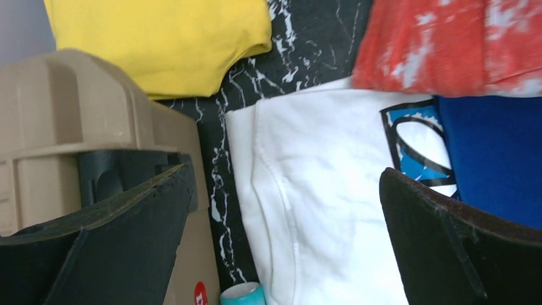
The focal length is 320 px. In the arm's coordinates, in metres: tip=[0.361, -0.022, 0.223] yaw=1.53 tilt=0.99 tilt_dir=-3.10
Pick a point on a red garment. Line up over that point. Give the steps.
Red garment: at (487, 22)
Spot straight below the gripper: (309, 169)
Offset right in the image: about 0.140 m
Offset up in the image: about 0.109 m
Image right, in the arm's axes = (cos(yaw), sin(yaw)) = (cos(1.53), sin(1.53)) = (0.041, 0.999)
Image up, in the arm's axes = (-sin(yaw), cos(yaw)) = (-0.999, 0.041)
Move = offset right * image right + offset up * image up = 0.140 * (0.041, 0.999) + 0.109 * (-0.999, 0.041) = (-0.103, 0.144) m
Target = tip + move = (0.361, -0.022) + (-0.103, 0.144) = (0.258, 0.122) m
Length of the move = sqrt((-0.103)^2 + 0.144^2) = 0.177 m
Already lined up (within 0.02 m)? 0.177 >= 0.02, so no
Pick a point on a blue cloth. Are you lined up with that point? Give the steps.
Blue cloth: at (526, 143)
Spot straight below the gripper: (309, 169)
Offset right in the image: about 0.217 m
Offset up in the image: about 0.027 m
Image right, in the arm's axes = (cos(yaw), sin(yaw)) = (cos(1.53), sin(1.53)) = (0.041, 0.999)
Image up, in the arm's axes = (-sin(yaw), cos(yaw)) = (-0.999, 0.041)
Move = offset right * image right + offset up * image up = 0.217 * (0.041, 0.999) + 0.027 * (-0.999, 0.041) = (-0.018, 0.218) m
Target = tip + move = (0.361, -0.022) + (-0.018, 0.218) = (0.343, 0.196) m
Length of the move = sqrt((-0.018)^2 + 0.218^2) = 0.219 m
Lined up (within 0.02 m)? 0.219 >= 0.02, so no
